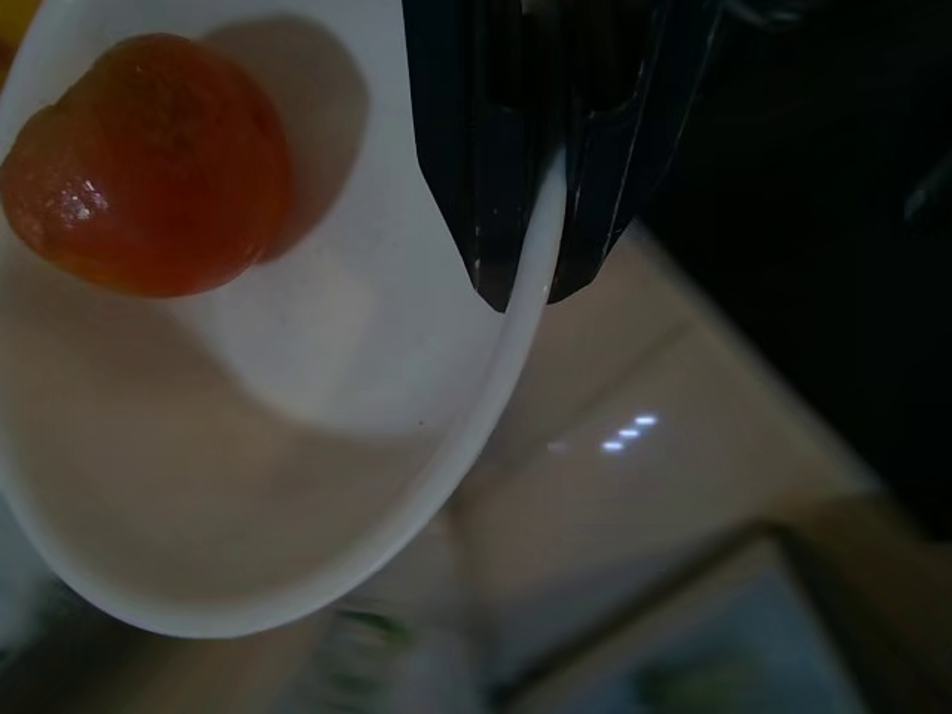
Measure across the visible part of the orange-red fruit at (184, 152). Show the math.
True span ≈ 5.6 cm
Endpoints: (56, 265), (260, 87)
Span in the image = √((260 − 56)² + (265 − 87)²) = 271 px
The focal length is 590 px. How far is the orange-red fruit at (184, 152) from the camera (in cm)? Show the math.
Distance = focal length × true span / span in the image = 590 × 5.6 / 271 = 12.2 cm
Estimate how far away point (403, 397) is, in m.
0.127
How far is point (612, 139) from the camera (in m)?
0.067
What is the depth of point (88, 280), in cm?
12.4
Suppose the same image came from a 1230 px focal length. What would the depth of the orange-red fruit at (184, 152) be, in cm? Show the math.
Distance = focal length × true span / span in the image = 1230 × 5.6 / 271 = 25.4 cm
